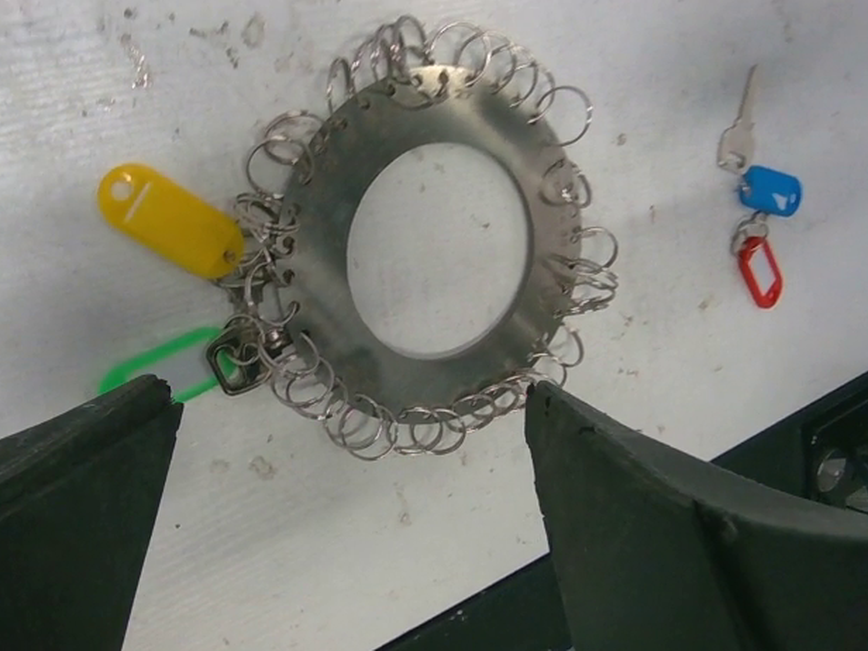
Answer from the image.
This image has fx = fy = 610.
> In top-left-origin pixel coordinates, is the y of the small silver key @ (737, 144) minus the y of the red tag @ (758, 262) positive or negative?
negative
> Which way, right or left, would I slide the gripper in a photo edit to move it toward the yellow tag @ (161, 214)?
left
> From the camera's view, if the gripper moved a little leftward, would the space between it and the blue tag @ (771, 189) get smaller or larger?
larger
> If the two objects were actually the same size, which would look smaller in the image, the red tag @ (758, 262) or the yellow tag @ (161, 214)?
the red tag
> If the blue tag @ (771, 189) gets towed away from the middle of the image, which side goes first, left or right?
right
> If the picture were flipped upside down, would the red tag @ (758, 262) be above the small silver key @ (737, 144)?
yes
